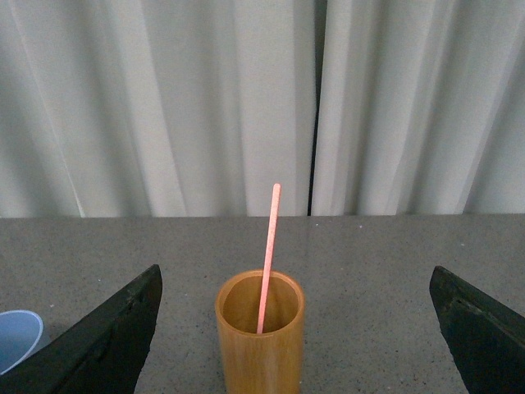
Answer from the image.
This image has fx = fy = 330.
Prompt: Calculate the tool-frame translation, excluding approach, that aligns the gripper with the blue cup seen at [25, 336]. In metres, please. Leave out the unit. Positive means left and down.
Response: 0.253, 0.217

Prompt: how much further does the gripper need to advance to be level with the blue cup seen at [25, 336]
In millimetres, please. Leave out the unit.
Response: 142

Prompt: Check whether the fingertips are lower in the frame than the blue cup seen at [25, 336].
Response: no

